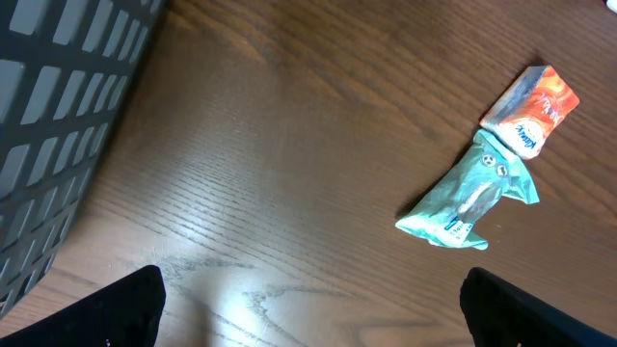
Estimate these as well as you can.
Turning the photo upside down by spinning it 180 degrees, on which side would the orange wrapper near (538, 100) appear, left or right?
left
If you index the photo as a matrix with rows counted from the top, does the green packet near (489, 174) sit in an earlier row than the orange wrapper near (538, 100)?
no
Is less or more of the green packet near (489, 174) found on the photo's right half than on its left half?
more
